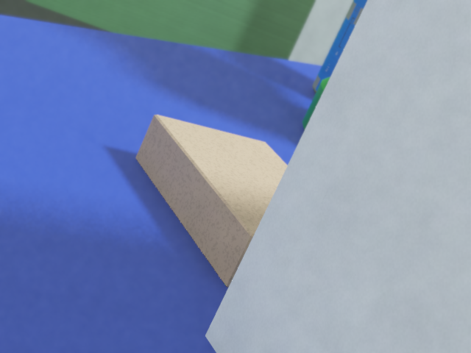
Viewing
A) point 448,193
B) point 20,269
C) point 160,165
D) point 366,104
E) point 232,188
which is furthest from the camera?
point 160,165

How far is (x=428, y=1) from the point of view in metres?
0.269

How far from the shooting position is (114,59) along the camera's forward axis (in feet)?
1.912

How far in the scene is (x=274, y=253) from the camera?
0.305 meters

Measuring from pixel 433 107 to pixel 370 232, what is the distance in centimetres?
3.8

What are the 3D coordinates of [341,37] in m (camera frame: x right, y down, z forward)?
(0.075, -0.098, 0.698)

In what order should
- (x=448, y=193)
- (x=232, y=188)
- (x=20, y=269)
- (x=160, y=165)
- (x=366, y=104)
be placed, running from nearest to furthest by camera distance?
1. (x=448, y=193)
2. (x=366, y=104)
3. (x=20, y=269)
4. (x=232, y=188)
5. (x=160, y=165)

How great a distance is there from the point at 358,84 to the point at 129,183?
15.9cm

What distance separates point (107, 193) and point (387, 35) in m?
0.160

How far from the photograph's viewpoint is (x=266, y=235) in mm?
310

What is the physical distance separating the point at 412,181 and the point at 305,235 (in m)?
0.045

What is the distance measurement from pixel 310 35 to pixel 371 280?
9.655ft

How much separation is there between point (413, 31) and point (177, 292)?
0.429ft

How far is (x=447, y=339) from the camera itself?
0.797 ft

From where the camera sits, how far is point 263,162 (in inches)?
17.43

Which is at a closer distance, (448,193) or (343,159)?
(448,193)

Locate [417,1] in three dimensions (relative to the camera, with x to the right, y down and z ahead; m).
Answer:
(0.050, -0.048, 0.272)

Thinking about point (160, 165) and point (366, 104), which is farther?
point (160, 165)

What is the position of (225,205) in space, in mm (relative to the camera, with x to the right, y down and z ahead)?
(-4, 11, 378)

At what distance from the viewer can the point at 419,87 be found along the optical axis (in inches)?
10.48

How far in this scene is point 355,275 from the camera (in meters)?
0.274

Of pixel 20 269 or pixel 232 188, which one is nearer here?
pixel 20 269

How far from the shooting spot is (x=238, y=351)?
12.27 inches
